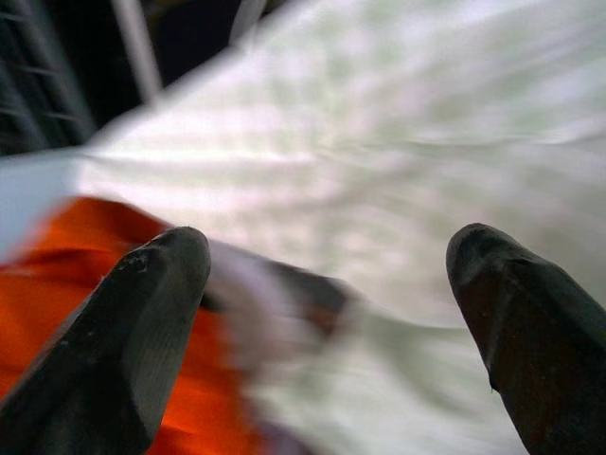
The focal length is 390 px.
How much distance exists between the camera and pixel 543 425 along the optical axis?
0.224 ft

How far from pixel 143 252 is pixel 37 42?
3.686 ft

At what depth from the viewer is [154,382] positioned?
71mm

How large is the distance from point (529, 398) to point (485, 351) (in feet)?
0.05

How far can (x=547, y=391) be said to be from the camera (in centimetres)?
6.6

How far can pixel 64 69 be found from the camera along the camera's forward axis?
93.0cm

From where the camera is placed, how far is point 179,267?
8.1 centimetres

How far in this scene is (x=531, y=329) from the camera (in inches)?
2.74

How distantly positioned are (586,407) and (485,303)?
28 millimetres

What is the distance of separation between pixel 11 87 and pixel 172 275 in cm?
118.1

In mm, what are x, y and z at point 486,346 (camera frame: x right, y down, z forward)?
(40, 27, 87)

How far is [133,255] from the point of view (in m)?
0.08

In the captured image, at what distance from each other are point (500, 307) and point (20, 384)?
0.09 meters

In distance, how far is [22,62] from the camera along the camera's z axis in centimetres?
92.9

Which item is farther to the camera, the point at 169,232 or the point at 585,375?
the point at 169,232

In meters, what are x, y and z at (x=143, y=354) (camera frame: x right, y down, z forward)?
(-0.028, 0.022, 0.066)

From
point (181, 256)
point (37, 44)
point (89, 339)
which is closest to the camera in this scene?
point (89, 339)

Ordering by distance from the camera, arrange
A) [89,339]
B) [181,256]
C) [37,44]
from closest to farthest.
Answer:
[89,339] < [181,256] < [37,44]

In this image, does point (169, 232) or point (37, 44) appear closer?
point (169, 232)

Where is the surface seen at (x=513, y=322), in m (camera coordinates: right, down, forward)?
(0.040, 0.019, 0.075)

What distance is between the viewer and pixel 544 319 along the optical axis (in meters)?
0.07
